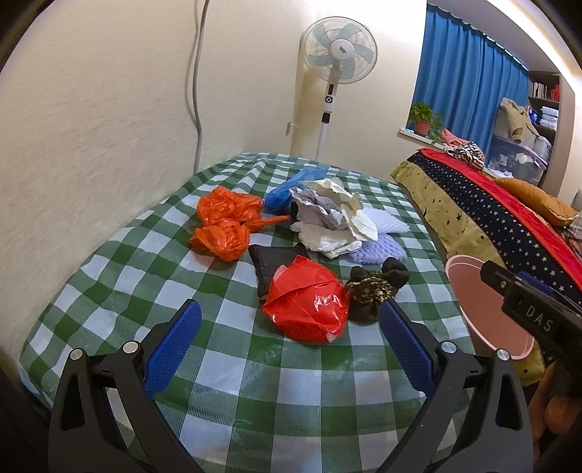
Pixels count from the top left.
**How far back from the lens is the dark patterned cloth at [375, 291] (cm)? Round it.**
19 cm, roughly.

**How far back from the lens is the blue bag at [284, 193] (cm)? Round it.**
32 cm, roughly.

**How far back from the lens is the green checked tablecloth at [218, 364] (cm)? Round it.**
14 cm, roughly.

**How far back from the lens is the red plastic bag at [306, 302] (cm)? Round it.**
18 cm, roughly.

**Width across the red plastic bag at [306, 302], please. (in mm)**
About 72 mm.

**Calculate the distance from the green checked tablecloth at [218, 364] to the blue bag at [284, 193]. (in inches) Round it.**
Roughly 9 in in a straight line.

